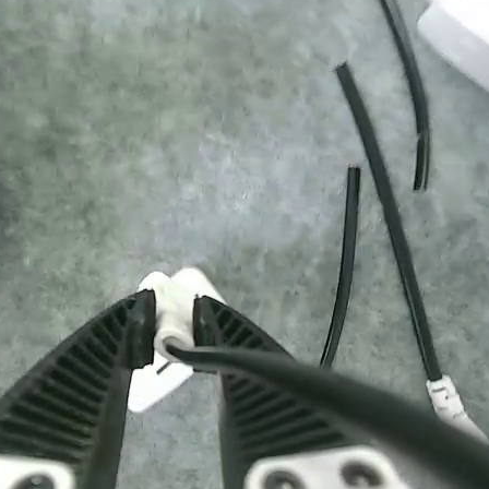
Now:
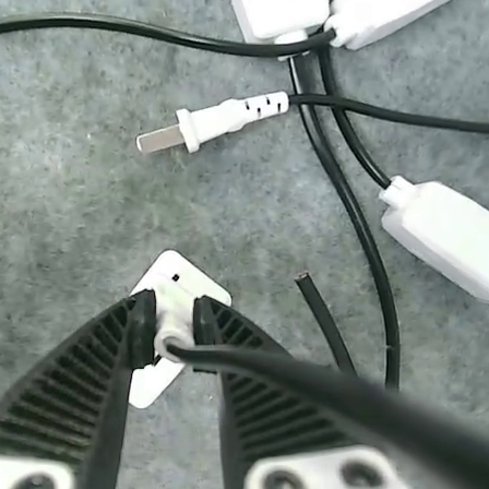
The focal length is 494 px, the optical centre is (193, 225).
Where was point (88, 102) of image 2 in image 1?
out of view
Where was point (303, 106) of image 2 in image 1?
out of view
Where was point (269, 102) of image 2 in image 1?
out of view
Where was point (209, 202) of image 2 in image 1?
[243, 13]
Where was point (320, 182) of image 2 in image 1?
out of view
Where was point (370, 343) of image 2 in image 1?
[398, 151]
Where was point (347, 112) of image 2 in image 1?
out of view
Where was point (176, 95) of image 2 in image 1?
out of view
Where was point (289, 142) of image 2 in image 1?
out of view
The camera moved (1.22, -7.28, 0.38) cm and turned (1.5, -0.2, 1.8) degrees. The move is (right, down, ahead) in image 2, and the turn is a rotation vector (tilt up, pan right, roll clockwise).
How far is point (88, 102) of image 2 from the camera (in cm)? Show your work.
Match in image 1: out of view, so can't triangulate
Depth ≈ 20.6 cm
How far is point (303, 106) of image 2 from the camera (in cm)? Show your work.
Match in image 1: out of view, so can't triangulate
Depth ≈ 19.1 cm
